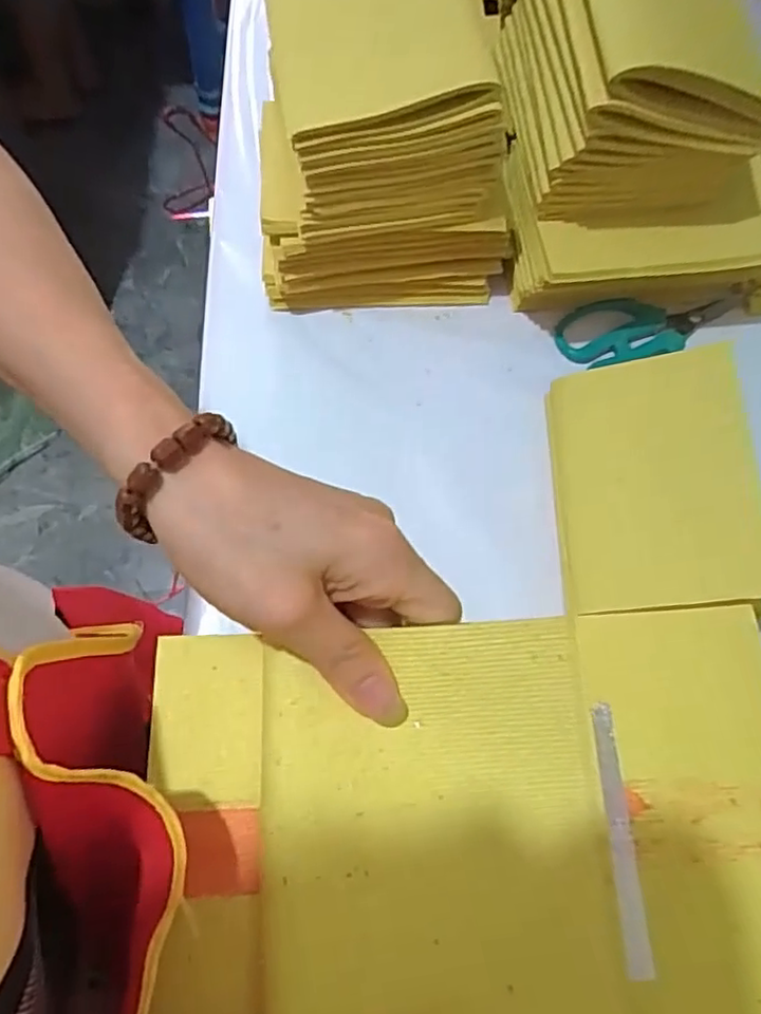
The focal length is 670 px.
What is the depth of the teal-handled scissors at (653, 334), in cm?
49.4
